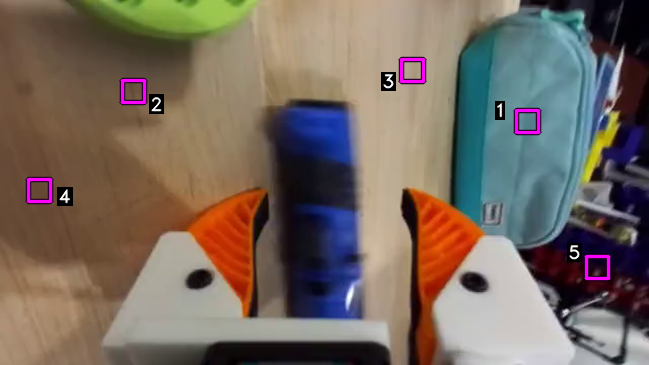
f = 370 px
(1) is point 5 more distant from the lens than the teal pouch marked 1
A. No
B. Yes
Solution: B
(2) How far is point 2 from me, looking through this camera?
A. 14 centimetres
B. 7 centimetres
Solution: A
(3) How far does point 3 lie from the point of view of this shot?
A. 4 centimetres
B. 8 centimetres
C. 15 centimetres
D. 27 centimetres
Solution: D
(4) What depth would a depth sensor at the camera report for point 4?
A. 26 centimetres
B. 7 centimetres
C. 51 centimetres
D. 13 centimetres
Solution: D
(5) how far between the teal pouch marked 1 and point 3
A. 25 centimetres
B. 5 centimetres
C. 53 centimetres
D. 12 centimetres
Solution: D
